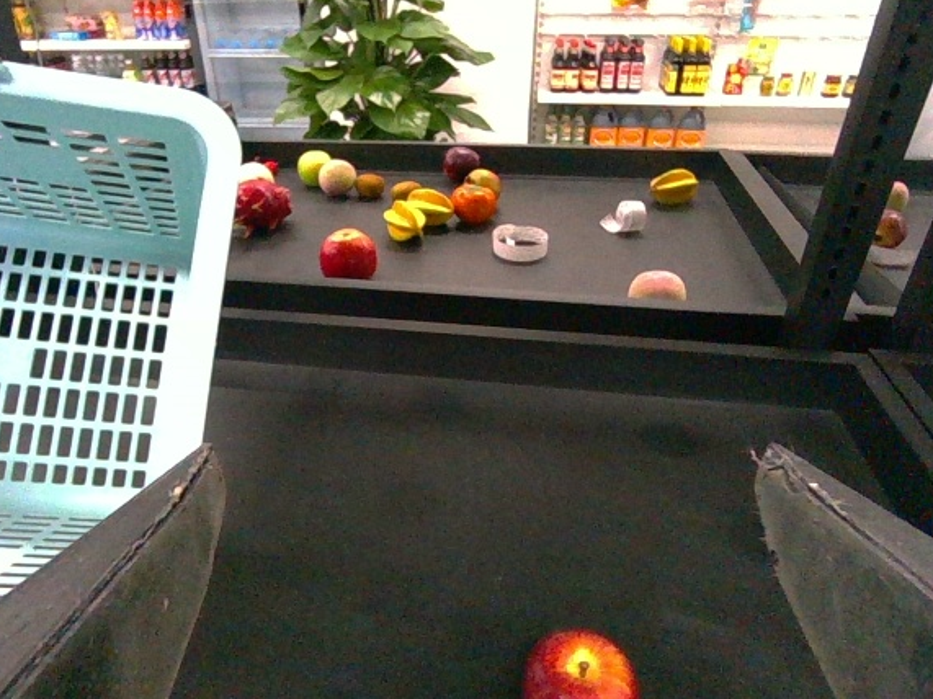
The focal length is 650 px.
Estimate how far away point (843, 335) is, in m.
0.847
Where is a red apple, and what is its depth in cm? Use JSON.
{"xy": [575, 665], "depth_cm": 45.6}
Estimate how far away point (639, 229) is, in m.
1.222
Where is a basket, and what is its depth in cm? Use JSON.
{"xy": [67, 201], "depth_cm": 41.6}
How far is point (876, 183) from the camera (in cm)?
69.0
